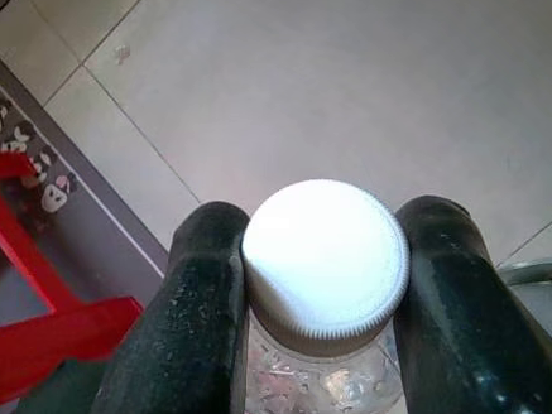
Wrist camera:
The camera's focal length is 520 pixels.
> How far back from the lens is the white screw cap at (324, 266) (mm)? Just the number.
80
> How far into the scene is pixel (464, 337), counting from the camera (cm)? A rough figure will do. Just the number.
6
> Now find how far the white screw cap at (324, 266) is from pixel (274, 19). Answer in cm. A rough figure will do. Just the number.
67
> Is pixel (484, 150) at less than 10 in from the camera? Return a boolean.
False
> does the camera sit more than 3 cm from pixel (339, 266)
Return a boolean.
True
